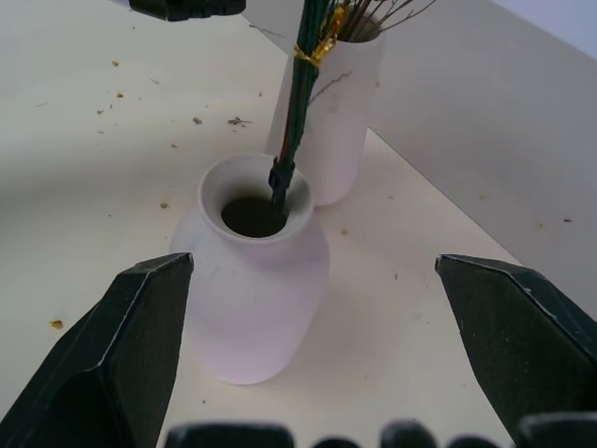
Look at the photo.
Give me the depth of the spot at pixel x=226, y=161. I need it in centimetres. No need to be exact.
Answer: The camera is 16 centimetres from the spot at pixel x=226, y=161.
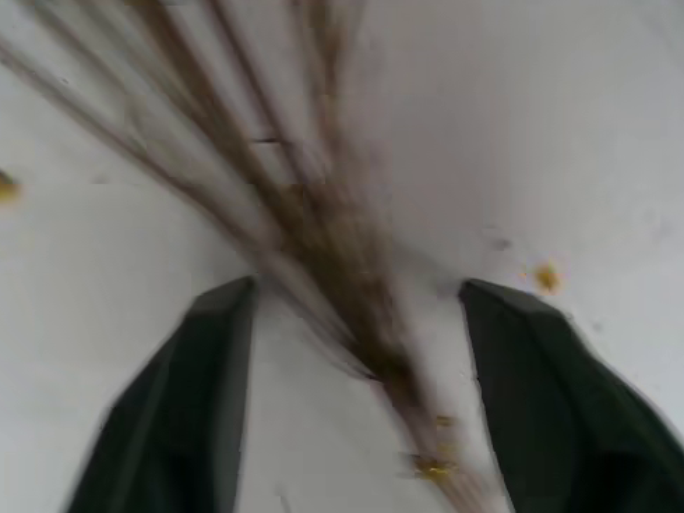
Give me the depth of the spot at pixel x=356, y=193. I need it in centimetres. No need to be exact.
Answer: The camera is 10 centimetres from the spot at pixel x=356, y=193.
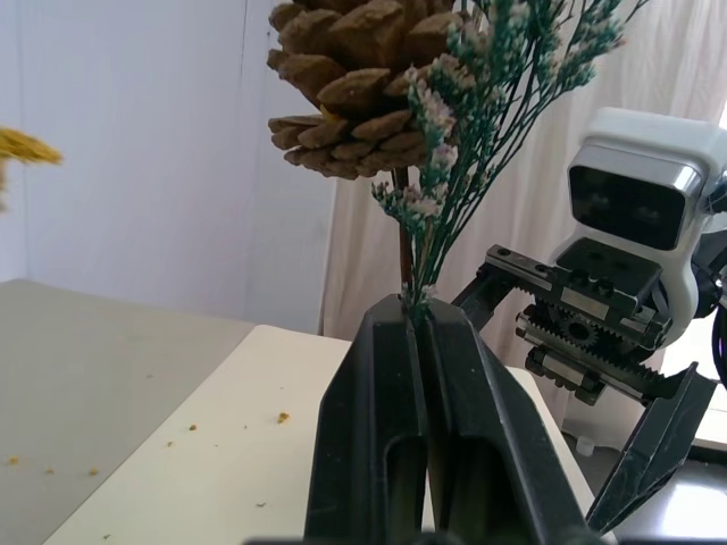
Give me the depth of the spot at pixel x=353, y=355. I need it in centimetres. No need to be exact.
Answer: The camera is 7 centimetres from the spot at pixel x=353, y=355.
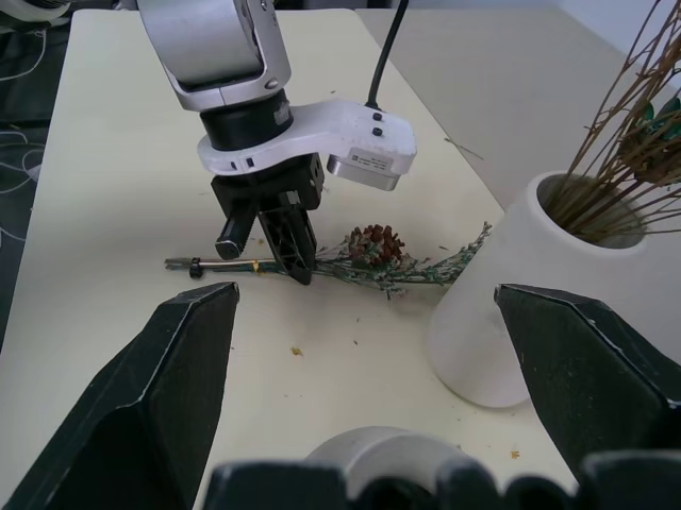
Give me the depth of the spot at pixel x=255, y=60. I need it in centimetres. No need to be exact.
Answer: The camera is 19 centimetres from the spot at pixel x=255, y=60.
